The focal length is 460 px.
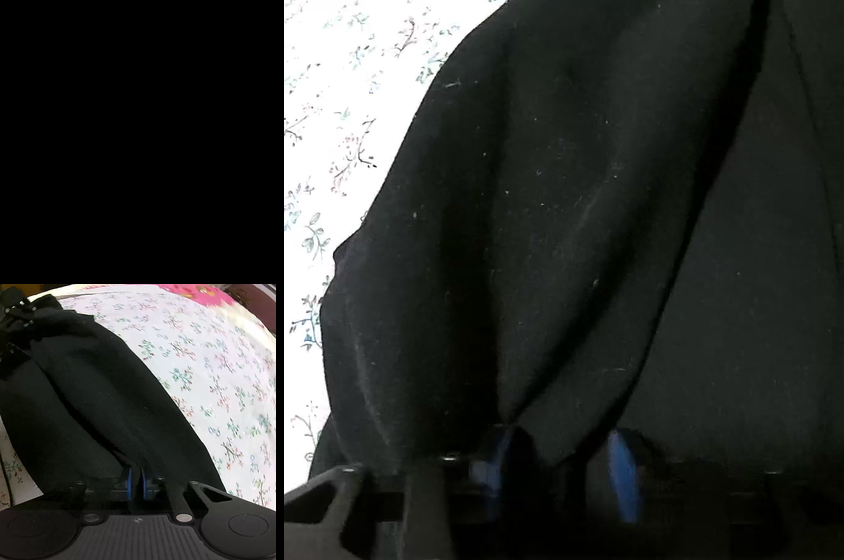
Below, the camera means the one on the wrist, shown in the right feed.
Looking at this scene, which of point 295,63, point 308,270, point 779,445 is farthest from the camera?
point 295,63

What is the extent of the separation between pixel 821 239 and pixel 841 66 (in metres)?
0.073

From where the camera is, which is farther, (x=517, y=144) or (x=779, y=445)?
(x=517, y=144)

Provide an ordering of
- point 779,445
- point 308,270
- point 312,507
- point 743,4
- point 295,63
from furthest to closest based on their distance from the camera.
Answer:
point 295,63 → point 308,270 → point 743,4 → point 779,445 → point 312,507

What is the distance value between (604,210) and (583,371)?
5.0cm

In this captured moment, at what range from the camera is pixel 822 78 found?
0.141 metres

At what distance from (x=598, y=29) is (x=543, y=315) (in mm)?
109

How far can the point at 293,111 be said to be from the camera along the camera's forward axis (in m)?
0.304

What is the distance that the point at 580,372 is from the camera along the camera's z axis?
0.464ft

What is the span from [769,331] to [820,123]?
79 mm

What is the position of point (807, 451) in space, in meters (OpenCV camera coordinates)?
(0.074, 0.050, 0.117)

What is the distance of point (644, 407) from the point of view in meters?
0.138

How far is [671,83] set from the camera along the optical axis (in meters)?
0.139

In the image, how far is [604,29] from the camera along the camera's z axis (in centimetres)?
15.5

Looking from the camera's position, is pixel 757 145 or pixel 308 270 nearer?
pixel 757 145

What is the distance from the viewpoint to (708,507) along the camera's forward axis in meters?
0.073

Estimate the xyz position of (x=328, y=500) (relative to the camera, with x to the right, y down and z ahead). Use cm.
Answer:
(-4.9, 4.4, 7.7)

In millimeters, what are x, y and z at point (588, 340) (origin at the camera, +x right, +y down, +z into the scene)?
(8, 19, 143)

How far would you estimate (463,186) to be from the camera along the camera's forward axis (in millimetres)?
150

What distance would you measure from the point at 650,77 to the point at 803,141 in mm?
58

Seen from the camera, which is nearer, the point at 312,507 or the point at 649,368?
the point at 312,507

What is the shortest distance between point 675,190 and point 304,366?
203mm

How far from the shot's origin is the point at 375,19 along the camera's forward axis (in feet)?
1.006
